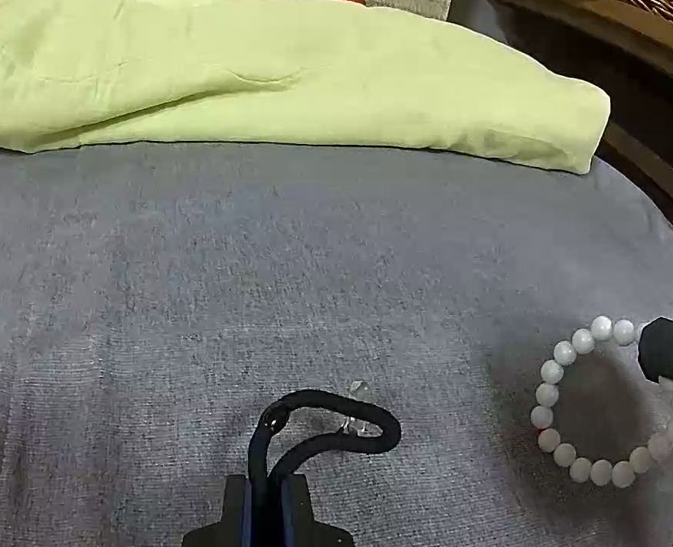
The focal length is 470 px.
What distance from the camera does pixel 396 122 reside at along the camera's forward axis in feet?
1.198

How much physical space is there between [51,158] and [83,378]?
20.5 centimetres

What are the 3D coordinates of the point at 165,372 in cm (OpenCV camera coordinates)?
(-6.4, 3.6, 16.5)

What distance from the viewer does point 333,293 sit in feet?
0.718

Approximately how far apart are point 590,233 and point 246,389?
32.9cm

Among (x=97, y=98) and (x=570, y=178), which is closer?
(x=97, y=98)

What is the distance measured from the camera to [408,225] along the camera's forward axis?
28.3cm

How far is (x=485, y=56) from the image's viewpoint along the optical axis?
41.7cm

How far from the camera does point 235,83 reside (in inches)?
13.01

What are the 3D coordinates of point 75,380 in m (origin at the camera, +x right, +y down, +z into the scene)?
(-0.098, 0.038, 0.153)

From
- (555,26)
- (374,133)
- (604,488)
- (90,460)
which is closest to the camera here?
(90,460)

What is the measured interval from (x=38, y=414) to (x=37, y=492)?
0.032m

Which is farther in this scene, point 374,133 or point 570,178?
point 570,178

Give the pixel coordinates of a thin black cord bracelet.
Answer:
[319,423]

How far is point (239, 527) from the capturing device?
3.45 inches

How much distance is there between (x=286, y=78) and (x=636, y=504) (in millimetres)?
355

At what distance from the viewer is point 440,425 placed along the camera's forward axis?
0.563 ft

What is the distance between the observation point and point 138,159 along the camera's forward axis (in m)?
0.292

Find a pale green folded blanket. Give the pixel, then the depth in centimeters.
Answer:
[145,70], 30.1 centimeters
